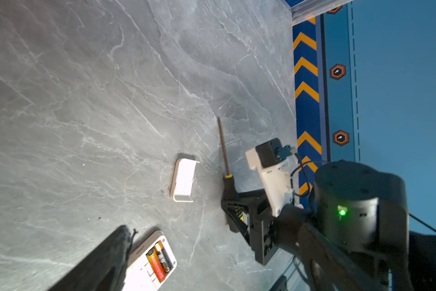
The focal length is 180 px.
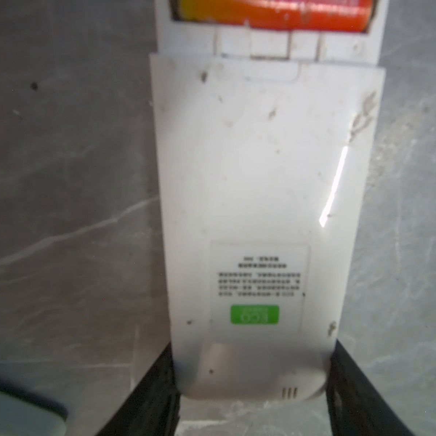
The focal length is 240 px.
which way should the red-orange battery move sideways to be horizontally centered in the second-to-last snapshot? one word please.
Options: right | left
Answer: right
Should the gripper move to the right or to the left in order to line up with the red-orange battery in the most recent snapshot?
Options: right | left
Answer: right
